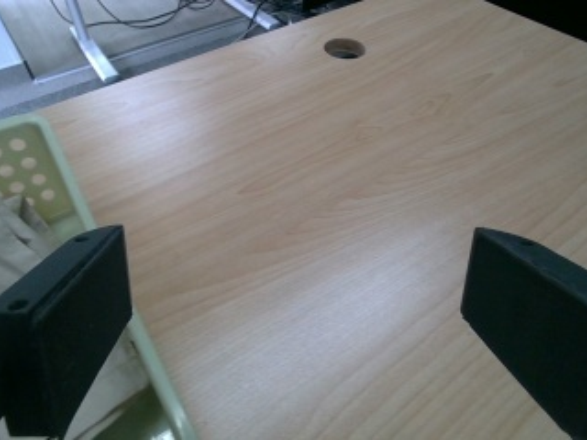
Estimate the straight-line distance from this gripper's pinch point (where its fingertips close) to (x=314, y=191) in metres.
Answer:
0.218

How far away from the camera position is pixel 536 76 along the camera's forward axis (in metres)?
0.456

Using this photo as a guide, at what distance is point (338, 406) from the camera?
0.747ft

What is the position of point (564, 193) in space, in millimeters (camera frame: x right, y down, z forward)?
(221, -22, 343)

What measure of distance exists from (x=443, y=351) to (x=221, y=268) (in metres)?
0.152

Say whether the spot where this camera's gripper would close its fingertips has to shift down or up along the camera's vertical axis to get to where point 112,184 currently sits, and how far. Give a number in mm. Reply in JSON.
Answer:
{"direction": "up", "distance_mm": 38}

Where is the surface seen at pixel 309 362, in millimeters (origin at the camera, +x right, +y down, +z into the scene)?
(9, 86, 242)

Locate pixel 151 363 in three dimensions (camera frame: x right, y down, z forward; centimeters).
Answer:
(-5.7, 5.7, 15.4)

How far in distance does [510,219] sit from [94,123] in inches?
14.83

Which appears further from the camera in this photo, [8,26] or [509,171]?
[8,26]

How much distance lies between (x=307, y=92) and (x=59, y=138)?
0.248m

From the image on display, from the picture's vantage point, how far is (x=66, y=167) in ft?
0.716

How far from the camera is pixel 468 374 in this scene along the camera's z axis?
244 mm

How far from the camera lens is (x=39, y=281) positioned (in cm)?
6.7

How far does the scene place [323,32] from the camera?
0.503 metres

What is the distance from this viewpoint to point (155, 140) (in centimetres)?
36.1

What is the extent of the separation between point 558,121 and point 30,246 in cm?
46.5

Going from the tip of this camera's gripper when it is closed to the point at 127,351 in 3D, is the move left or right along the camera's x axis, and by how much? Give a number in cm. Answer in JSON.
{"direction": "left", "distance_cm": 8.8}

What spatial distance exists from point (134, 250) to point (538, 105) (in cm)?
41.3

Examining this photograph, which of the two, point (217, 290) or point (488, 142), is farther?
point (488, 142)

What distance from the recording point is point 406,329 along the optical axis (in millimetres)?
259

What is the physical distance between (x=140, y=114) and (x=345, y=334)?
0.288m

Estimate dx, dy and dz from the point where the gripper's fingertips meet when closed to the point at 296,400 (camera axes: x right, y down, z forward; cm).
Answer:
(0.1, 9.6, 11.4)

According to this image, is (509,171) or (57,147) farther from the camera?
(509,171)

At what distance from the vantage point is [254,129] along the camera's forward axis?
377 millimetres

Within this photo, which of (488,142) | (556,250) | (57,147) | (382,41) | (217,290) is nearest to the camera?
(57,147)

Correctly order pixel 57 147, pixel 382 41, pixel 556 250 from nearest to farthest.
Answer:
pixel 57 147, pixel 556 250, pixel 382 41
